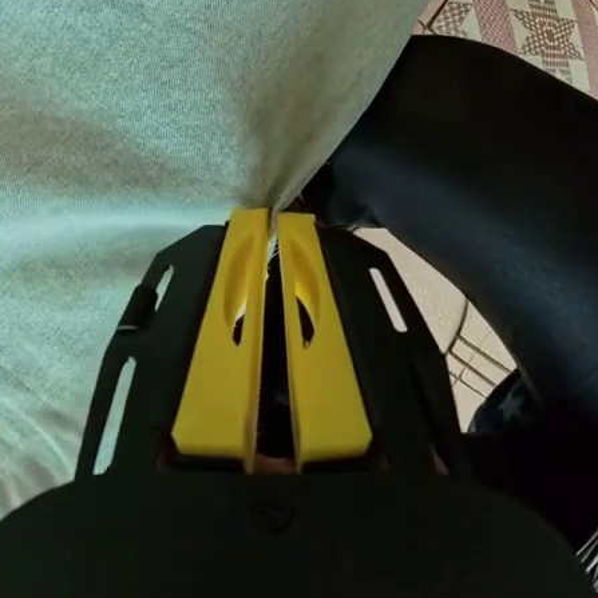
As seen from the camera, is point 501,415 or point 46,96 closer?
point 46,96

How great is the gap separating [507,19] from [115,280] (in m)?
1.109

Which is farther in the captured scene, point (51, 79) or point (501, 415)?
point (501, 415)

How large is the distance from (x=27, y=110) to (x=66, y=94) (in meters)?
0.026

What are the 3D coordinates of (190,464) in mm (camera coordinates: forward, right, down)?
(66, -20, 32)

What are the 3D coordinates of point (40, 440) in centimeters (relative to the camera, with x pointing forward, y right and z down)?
(19.9, -16.1, 9.8)

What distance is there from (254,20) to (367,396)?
0.181m

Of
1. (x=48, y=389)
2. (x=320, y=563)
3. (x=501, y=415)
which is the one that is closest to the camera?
(x=320, y=563)

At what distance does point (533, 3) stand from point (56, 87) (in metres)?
1.214

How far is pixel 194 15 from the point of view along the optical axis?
148 millimetres

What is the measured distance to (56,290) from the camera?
183 mm

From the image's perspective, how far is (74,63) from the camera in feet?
0.479

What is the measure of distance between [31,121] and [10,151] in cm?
2.1

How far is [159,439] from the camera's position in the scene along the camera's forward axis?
0.066 m

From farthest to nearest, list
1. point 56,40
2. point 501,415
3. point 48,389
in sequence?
point 501,415
point 48,389
point 56,40

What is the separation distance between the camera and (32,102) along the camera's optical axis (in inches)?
5.88

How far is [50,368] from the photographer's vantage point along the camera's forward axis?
19.1 cm

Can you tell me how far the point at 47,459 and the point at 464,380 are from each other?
107.6cm

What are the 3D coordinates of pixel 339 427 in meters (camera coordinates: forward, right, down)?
(0.071, 0.008, 0.025)

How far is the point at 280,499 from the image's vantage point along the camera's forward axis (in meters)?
0.055

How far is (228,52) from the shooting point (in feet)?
0.521

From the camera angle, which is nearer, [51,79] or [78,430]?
[51,79]

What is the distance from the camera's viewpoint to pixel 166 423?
68 mm
